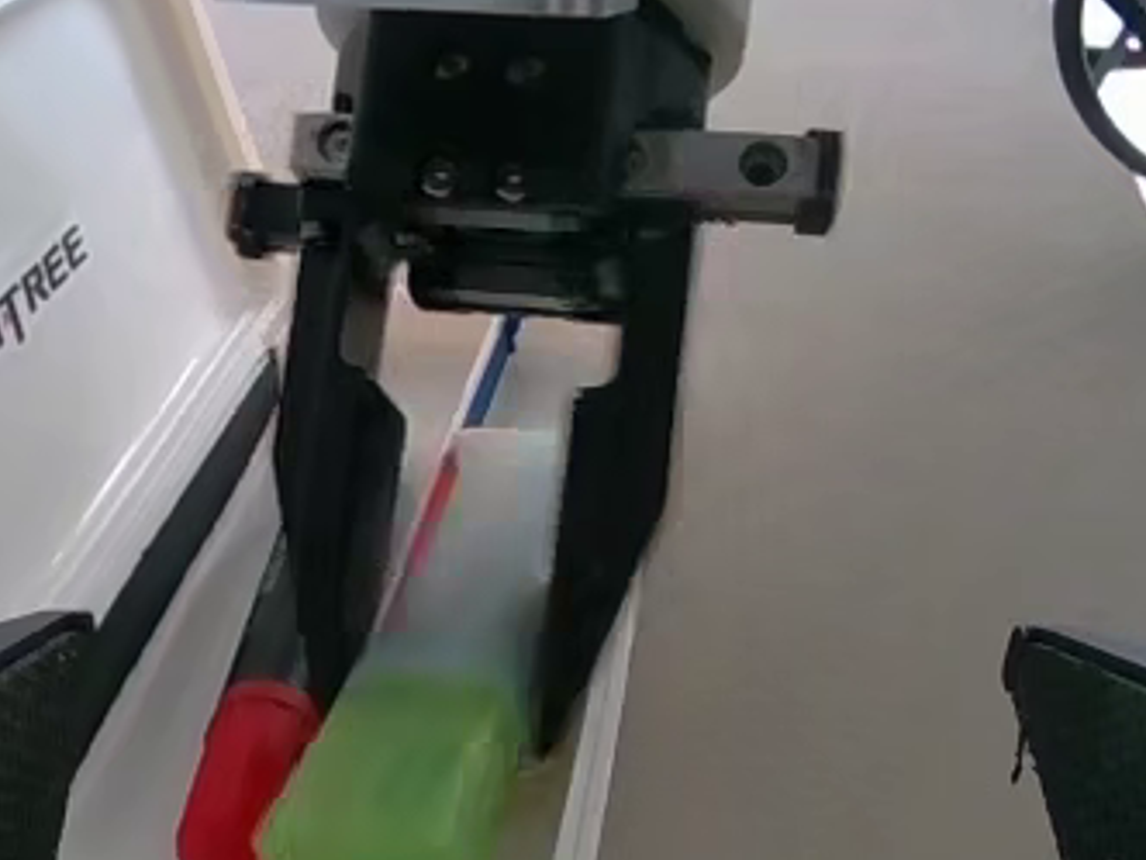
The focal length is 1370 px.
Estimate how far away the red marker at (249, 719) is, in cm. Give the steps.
Actual span ≈ 1.4 cm
Endpoints: (217, 708), (308, 740)
Apparent span = √((308 - 217)² + (740 - 708)²) = 96 px
Depth = focal length × actual span / apparent span = 1370 × 1.4 / 96 = 20.0 cm
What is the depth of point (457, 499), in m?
0.241
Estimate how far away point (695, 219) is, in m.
0.183
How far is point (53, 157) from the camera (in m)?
0.236
